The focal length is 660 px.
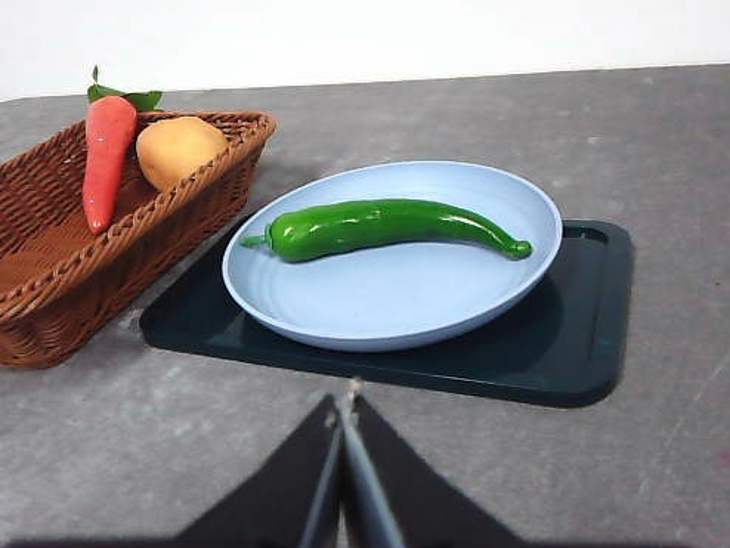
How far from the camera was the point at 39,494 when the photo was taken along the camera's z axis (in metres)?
0.29

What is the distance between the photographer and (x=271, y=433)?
12.12 inches

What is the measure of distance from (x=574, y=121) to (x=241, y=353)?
1.241ft

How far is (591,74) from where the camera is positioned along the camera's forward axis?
0.68 meters

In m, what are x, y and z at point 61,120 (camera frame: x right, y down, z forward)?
(-0.383, -0.194, 0.834)

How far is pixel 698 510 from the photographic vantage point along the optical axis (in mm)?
247

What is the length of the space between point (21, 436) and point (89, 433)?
0.04m

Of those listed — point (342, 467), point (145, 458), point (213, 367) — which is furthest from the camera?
point (213, 367)

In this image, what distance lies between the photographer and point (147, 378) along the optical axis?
14.00 inches

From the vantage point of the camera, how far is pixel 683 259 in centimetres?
38.5

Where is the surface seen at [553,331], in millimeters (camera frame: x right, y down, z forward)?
(94, 29, 338)

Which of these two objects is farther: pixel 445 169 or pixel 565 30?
pixel 565 30

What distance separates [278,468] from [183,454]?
0.742 feet

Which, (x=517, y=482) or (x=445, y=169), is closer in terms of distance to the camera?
(x=517, y=482)

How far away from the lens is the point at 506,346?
0.33m

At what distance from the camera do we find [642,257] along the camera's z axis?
1.285 ft

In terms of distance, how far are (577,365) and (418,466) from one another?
9.26 inches

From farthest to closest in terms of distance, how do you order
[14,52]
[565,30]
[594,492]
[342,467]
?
[14,52]
[565,30]
[594,492]
[342,467]

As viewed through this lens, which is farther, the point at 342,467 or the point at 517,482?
the point at 517,482

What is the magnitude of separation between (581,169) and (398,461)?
445 mm

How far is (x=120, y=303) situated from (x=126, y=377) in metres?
0.07

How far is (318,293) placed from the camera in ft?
1.30

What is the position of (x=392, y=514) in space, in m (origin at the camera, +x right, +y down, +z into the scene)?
(0.003, 0.031, 0.085)
